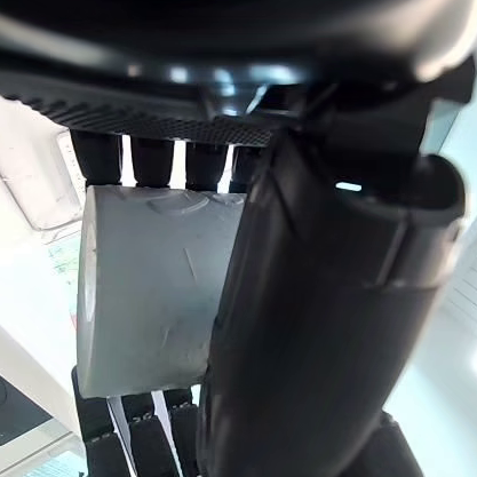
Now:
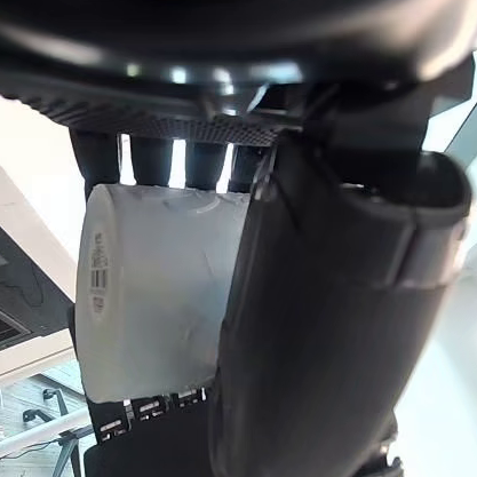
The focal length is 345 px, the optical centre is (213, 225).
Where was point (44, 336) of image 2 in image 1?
[2, 445]
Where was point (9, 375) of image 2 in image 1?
out of view
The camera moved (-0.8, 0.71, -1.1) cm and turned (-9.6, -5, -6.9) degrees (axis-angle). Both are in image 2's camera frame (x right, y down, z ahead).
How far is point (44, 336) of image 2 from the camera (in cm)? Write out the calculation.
Match in image 1: (2, 445)
Lens distortion: small
Corrected for the turn = (2, 445) rotated by (9.6, 5, 6.9) degrees = (37, 342)
Shift in x = 37 - 44 = -7 px, too small to triangulate
Estimated depth ~ 66.3 cm
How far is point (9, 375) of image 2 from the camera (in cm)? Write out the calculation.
Match in image 1: out of view, so can't triangulate
Estimated depth ~ 75.0 cm
